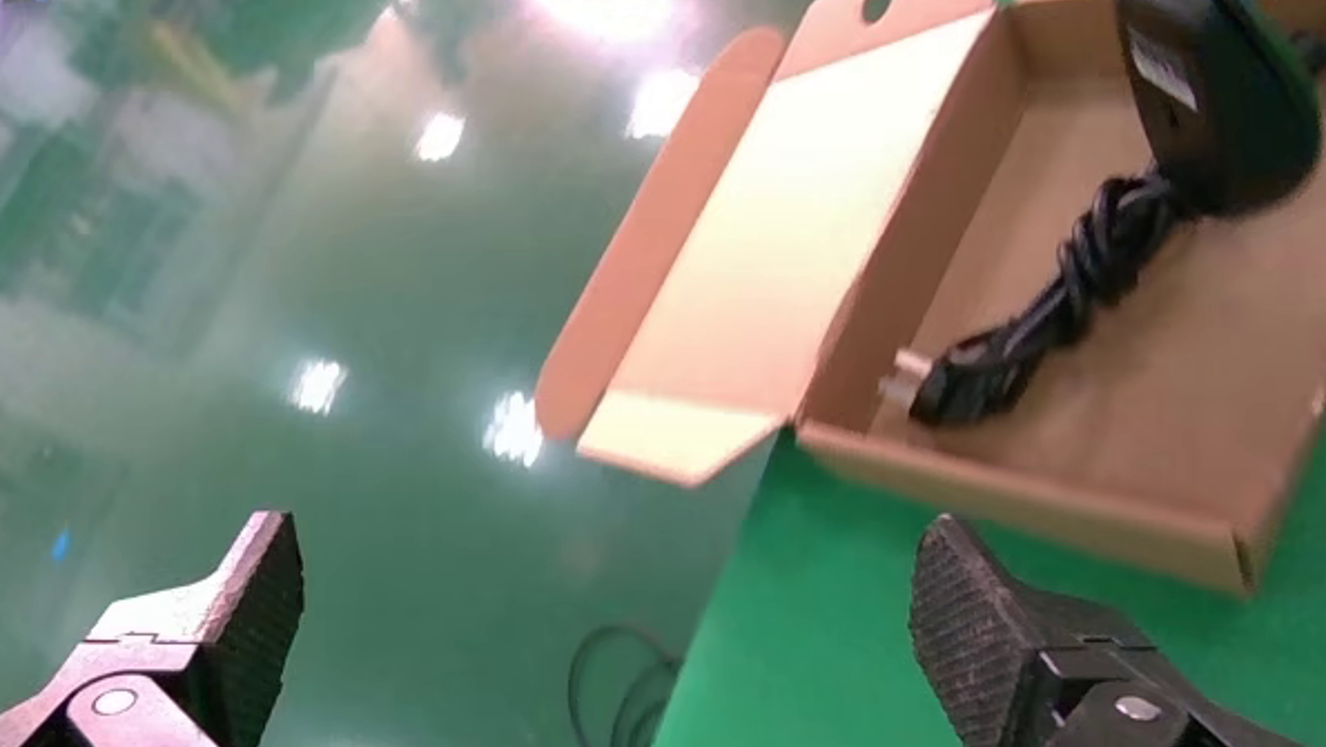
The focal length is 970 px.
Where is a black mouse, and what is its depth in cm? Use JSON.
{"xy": [1217, 70], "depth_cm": 30.5}
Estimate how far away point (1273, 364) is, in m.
0.372
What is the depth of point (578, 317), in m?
0.609
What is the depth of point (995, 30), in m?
0.460
